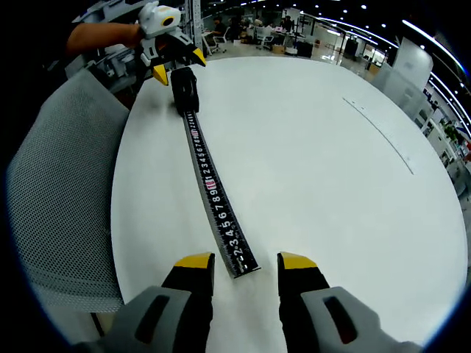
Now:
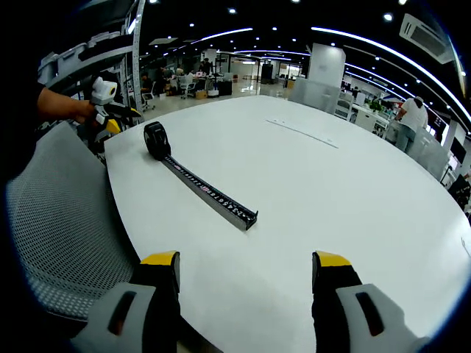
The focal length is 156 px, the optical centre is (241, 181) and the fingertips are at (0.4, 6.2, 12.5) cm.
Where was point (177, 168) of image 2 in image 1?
[196, 133]
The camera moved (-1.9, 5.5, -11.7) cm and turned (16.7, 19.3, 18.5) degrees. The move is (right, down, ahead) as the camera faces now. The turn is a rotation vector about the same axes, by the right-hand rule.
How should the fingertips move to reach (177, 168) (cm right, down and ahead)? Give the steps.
Same point in image 1: (196, 133)
Lens distortion: small
Corrected for the turn = (196, 133) rotated by (-16.7, -19.3, -18.5) degrees = (126, 204)
Parallax in x = 126 − 177 = -51 px
Pixels from centre = 126 − 241 = -115 px
Depth = (focal length × move right − pixels from centre × move ahead) / parallax = (156 × (-1.9) − (-115) × (-11.7)) / (-51) = (-296.4 − 1345.5) / (-51) = -1641.9 / (-51) = 32.2 cm
Right of the camera ≈ -14.0 cm
Down from the camera ≈ -3.0 cm
Offset = (right, down, depth) − fingertips = (-14.0, -3.0, 32.2) − (0.4, 6.2, 12.5) = (-14.4, -9.2, 19.7) cm
Between the fingers? no
